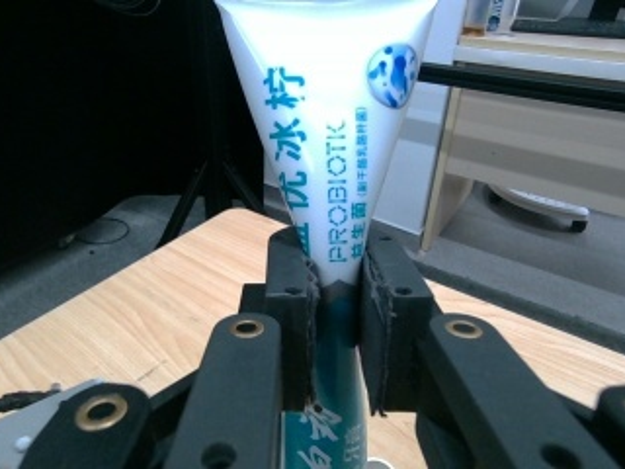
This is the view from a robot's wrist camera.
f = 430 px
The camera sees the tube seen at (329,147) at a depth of 7.8 centimeters.
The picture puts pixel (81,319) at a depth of 42.7 centimeters.
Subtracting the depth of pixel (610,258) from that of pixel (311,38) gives -150.2 centimeters.
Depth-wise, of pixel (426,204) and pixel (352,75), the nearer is pixel (352,75).
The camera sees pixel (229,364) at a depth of 6.1 centimeters.
